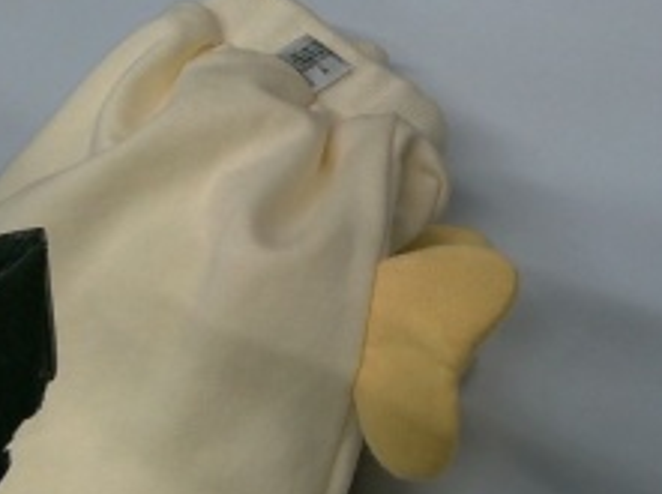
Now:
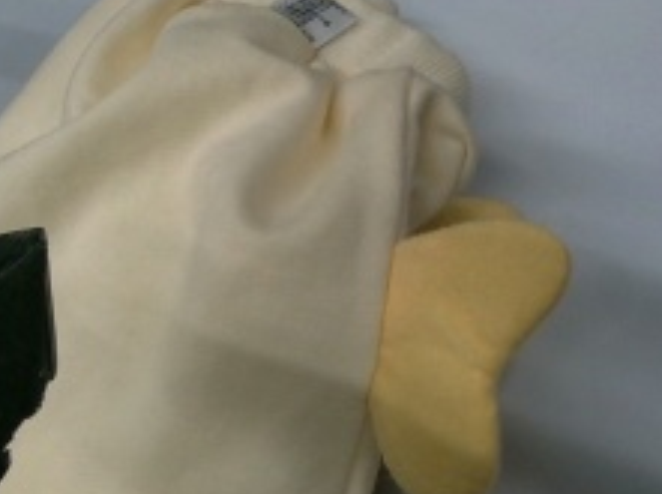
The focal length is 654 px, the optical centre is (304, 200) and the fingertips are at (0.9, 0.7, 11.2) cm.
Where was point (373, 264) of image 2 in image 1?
[360, 278]
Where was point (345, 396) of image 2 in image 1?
[336, 385]
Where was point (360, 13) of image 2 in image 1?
[354, 62]
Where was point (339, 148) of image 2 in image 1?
[335, 180]
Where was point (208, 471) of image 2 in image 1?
[219, 447]
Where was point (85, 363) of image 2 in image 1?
[112, 357]
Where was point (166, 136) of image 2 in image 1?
[186, 166]
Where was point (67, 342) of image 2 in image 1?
[94, 340]
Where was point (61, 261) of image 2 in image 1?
[92, 270]
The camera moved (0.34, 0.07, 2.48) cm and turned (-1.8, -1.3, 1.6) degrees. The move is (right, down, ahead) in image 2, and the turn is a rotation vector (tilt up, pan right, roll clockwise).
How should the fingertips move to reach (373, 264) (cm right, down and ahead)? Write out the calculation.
Same point in image 1: (360, 278)
Lens distortion: small
Without the rotation = (360, 278) rotated by (1.8, 1.3, -1.6) degrees = (377, 256)
Shift in y = 256 - 264 = -8 px, too small to triangulate
Depth ~ 11.5 cm
Right of the camera = (x - centre x) * depth / focal length = (373 - 304) * 11.5 / 654 = 1.2 cm
Down from the camera = (y - centre y) * depth / focal length = (264 - 200) * 11.5 / 654 = 1.1 cm
From the fingertips = (right, down, depth) - fingertips = (1.2, 1.1, 11.5) - (0.9, 0.7, 11.2) = (0.3, 0.4, 0.3) cm
If I closed now, would that point be between the fingertips? yes
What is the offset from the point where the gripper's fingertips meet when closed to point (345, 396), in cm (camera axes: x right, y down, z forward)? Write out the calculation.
Same point in image 1: (336, 385)
Lens distortion: small
Without the rotation = (336, 385) rotated by (1.8, 1.3, -1.6) degrees = (355, 362)
Shift in y = 362 - 396 = -34 px
Pixels from centre = 362 - 200 = 162 px
Depth = (focal length * move down - pixels from centre * move ahead) / shift = (654 * 0.07 - 162 * 2.48) / (-34) = (45.78 - 401.76) / (-34) = -355.98 / (-34) = 10.5 cm
Right of the camera = (x - centre x) * depth / focal length = (345 - 304) * 10.5 / 654 = 0.7 cm
Down from the camera = (y - centre y) * depth / focal length = (396 - 200) * 10.5 / 654 = 3.1 cm
From the fingertips = (right, down, depth) - fingertips = (0.7, 3.1, 10.5) - (0.9, 0.7, 11.2) = (-0.2, 2.4, -0.7) cm
If I closed now, would that point be between the fingertips? no
